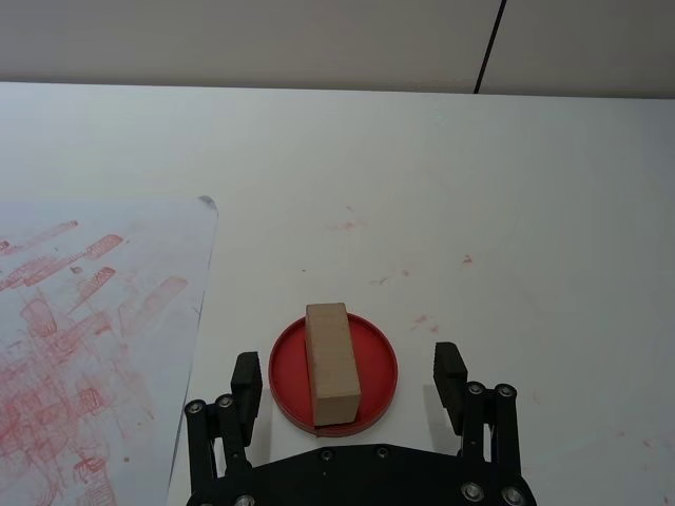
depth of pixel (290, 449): 18 cm
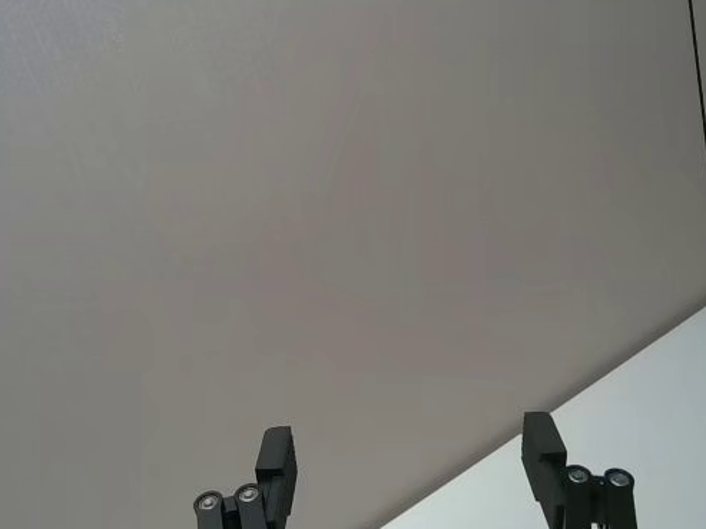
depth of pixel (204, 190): 31 cm
